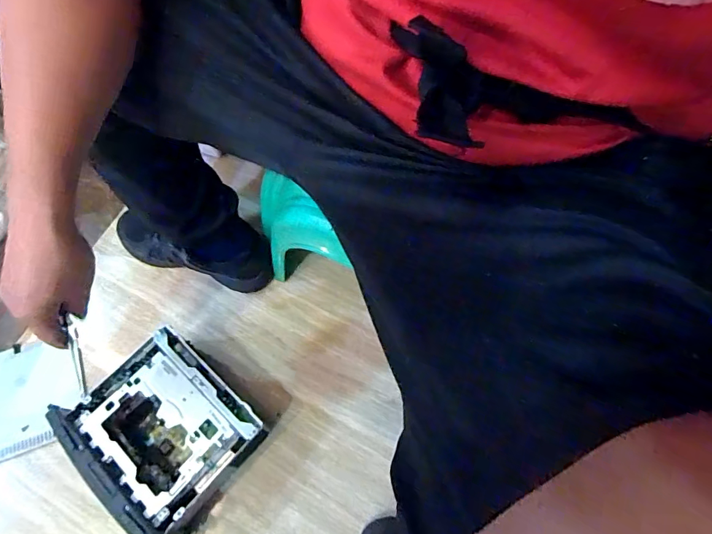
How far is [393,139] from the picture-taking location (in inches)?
12.44

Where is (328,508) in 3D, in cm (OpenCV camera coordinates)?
(-4.0, 31.1, 57.8)

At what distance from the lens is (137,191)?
493mm

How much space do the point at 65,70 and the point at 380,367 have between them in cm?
51.5

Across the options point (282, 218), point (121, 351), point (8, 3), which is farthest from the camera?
point (121, 351)

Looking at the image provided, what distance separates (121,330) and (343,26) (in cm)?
54.0

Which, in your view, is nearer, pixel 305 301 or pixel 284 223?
pixel 284 223

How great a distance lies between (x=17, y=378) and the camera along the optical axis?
1.934ft

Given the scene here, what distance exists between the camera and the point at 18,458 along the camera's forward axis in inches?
21.54

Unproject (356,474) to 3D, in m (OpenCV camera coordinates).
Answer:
(-0.005, 0.273, 0.596)

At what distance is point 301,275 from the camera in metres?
0.697

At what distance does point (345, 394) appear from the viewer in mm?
630

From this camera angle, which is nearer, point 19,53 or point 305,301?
point 19,53

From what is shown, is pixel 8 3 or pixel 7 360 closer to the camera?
pixel 8 3

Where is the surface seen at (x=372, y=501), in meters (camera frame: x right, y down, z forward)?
(0.016, 0.299, 0.583)

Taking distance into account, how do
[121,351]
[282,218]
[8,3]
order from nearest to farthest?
[8,3] < [282,218] < [121,351]

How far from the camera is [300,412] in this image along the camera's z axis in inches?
24.20

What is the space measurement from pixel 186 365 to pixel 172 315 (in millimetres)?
151

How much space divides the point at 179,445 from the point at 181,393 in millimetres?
108

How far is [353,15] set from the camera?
29.1 cm

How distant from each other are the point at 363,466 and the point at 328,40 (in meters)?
0.516

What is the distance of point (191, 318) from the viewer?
651mm

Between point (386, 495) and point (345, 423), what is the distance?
3.90 inches
